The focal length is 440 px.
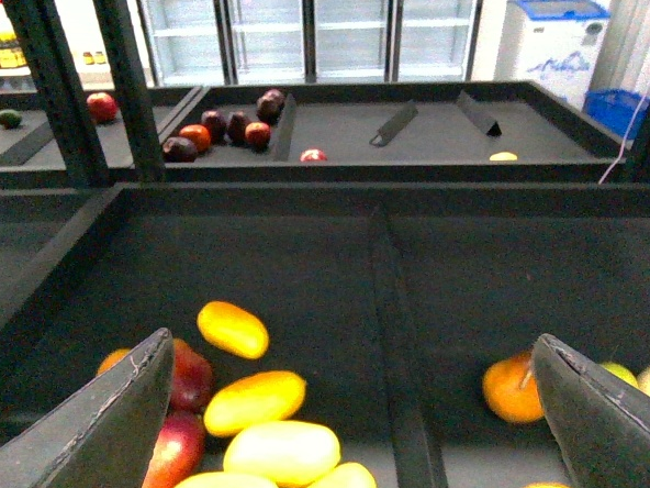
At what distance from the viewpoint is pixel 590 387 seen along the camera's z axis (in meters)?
0.082

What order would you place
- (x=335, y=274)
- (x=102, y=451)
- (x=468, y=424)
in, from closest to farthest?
(x=102, y=451), (x=468, y=424), (x=335, y=274)

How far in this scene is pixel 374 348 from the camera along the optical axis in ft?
2.030

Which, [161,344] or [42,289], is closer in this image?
[161,344]

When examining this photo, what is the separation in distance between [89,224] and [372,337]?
1.796ft

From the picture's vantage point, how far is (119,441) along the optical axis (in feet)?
0.246

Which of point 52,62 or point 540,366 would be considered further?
point 52,62

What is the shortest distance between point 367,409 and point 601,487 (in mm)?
474

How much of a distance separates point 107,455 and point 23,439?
0.52 inches

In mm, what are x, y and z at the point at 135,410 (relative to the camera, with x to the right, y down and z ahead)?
(-35, 31, 80)

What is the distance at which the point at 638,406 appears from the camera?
0.075 m

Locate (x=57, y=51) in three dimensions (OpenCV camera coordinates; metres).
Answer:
(-0.481, -0.347, 0.774)

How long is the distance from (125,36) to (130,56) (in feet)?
0.113

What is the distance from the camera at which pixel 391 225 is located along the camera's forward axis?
34.92 inches

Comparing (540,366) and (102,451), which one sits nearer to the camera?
(102,451)

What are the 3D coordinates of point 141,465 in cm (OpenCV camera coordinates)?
(-3.6, 4.3, 8.4)

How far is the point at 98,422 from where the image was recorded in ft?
0.227

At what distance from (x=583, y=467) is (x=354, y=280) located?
0.670 metres

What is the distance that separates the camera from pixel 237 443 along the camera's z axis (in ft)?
1.431

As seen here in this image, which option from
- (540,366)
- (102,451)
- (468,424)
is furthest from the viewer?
(468,424)

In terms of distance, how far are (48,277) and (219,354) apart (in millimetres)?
313

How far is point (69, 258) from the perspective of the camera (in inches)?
28.60

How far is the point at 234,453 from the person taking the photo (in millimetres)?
428
